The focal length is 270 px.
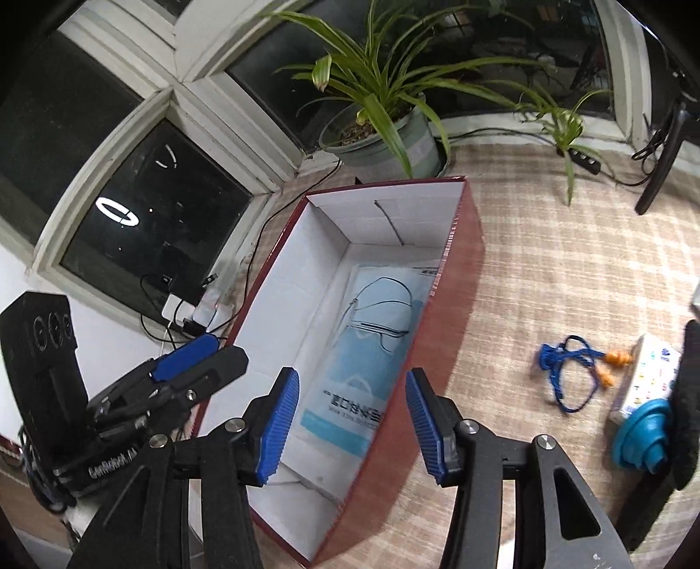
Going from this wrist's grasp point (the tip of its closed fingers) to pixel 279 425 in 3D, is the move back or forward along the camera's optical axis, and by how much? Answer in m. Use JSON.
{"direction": "back", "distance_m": 0.043}

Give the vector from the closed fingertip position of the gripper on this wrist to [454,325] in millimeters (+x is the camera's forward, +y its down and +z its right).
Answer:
(72, -20, 81)

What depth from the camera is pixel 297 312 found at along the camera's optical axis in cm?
32.0

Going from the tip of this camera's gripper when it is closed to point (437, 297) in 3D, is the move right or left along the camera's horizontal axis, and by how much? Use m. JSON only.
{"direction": "right", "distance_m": 0.053}

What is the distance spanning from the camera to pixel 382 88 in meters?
0.243

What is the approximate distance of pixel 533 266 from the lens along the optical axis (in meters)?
0.223

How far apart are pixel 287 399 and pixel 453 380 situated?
0.570 ft

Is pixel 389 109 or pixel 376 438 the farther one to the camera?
pixel 389 109

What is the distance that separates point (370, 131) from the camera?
317mm

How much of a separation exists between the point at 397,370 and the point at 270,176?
52.0 cm

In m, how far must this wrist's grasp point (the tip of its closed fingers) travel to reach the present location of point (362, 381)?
0.120

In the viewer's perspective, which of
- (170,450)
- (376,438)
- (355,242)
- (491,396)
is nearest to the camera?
(170,450)

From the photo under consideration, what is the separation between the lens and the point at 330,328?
323 mm

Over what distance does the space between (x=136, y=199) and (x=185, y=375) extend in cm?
47.1

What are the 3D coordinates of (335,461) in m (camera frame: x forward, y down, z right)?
(0.227, 0.149, -0.014)

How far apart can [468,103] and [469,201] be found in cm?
28.4

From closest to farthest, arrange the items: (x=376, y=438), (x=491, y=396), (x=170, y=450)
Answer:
(x=170, y=450) → (x=376, y=438) → (x=491, y=396)

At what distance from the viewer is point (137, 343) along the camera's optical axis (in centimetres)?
35.7

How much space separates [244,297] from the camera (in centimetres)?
45.7

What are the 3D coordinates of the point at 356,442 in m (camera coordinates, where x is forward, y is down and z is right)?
(0.223, 0.125, 0.006)

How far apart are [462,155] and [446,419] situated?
0.391 m

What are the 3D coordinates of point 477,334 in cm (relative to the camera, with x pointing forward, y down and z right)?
(23.0, 2.7, 11.8)

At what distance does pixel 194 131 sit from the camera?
40.6 cm

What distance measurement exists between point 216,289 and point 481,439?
0.490m

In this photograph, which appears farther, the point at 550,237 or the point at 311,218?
the point at 311,218

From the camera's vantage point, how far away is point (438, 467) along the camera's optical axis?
0.065m

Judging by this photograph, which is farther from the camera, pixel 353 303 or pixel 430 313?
pixel 353 303
